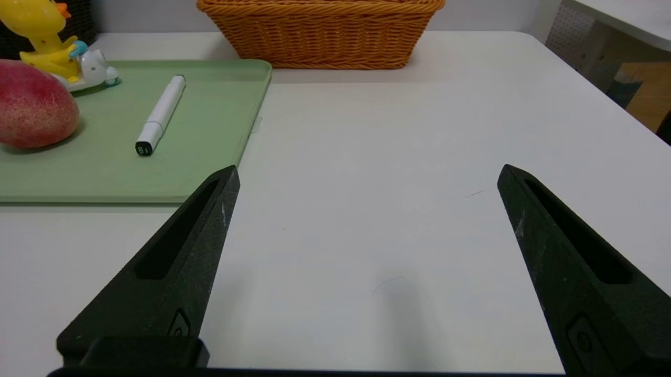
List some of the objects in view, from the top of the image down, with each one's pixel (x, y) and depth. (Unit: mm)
- yellow duck toy: [40, 21], 341 mm
- brown wicker basket: [319, 34], 410 mm
- white marker pen: [155, 125], 320 mm
- green tray: [208, 130], 339 mm

